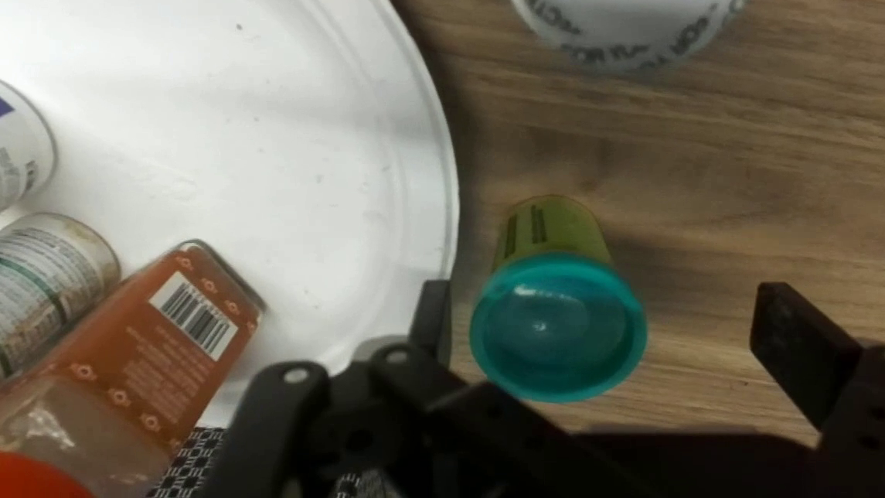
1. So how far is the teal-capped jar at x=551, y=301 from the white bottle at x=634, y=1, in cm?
approximately 9.1 cm
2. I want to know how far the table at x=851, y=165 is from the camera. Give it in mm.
approximately 193 mm
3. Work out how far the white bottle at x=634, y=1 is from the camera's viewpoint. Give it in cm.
approximately 9.2 cm
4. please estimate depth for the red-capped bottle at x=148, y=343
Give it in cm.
approximately 17.7 cm
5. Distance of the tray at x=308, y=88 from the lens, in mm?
approximately 184 mm
